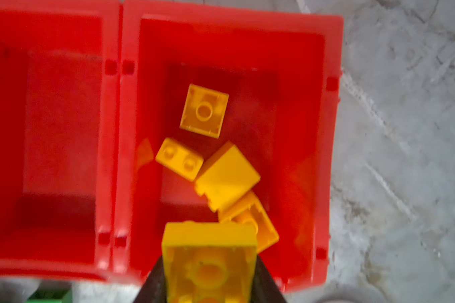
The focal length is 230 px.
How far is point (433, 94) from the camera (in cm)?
20.1
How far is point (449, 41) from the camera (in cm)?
19.9
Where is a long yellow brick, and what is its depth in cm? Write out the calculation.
Position in the image: (208, 290)
Edges: (166, 281), (252, 281)
Apparent size = 252 - 166 = 86 px
True size ≈ 2.9 cm
Depth = focal length · true size / apparent size = 230 · 2.9 / 86 = 7.8 cm
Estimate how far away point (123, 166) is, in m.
0.122
